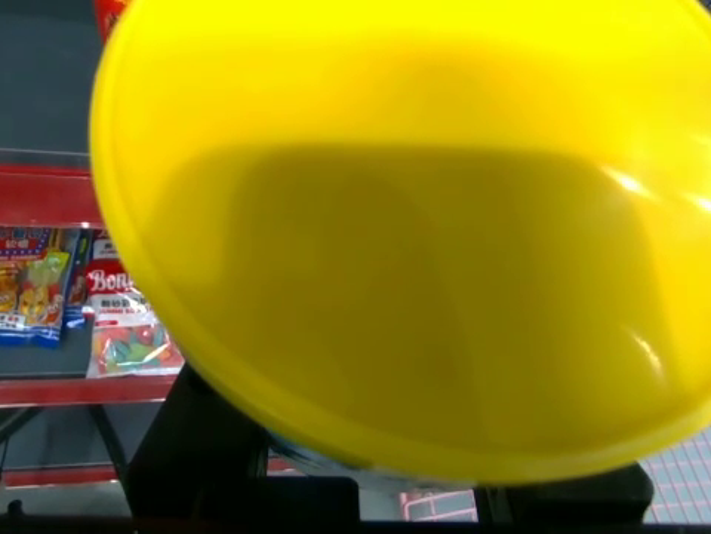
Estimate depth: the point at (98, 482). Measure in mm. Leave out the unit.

960

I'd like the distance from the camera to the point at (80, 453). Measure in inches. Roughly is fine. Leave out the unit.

36

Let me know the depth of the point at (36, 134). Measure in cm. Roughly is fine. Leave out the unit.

30

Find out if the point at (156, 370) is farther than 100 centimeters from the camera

No.

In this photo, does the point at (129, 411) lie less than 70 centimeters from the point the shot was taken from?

No.

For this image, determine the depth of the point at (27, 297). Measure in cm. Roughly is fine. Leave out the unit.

62

